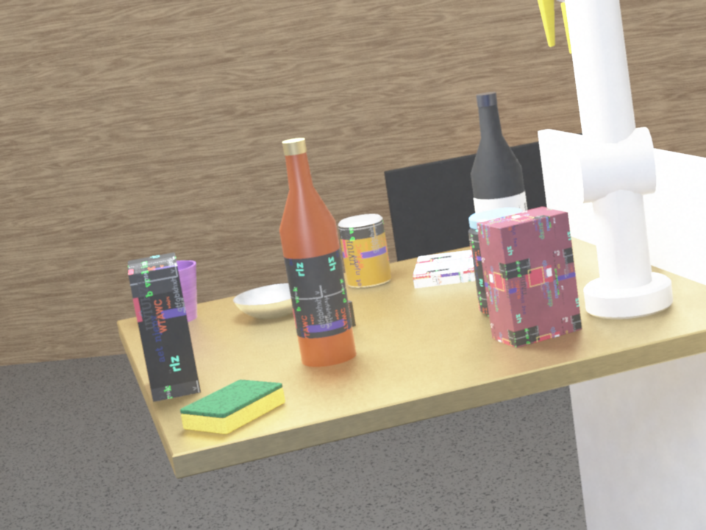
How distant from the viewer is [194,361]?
172.6cm

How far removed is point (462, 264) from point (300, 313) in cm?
45.3

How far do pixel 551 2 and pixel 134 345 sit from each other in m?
0.908

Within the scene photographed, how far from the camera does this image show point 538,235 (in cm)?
170.1

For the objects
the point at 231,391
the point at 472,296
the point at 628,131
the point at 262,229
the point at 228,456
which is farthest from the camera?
the point at 262,229

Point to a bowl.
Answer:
(265, 295)

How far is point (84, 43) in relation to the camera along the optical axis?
535.8 cm

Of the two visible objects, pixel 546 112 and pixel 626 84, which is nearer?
pixel 626 84

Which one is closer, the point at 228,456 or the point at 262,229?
the point at 228,456

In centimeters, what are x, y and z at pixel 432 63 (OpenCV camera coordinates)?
(30.7, -78.0, 511.9)

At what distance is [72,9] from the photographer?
209.97 inches

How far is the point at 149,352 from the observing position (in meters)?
1.713

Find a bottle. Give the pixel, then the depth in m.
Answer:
(314, 268), 1.735 m

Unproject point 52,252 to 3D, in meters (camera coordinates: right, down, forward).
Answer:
(-1.277, -0.055, 5.608)

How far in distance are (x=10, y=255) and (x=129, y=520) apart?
2.148m

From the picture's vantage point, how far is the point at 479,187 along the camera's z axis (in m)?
1.943

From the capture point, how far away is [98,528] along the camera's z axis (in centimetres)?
379.7

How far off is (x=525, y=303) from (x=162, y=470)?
8.776 feet

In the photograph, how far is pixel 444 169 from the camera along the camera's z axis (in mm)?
4482
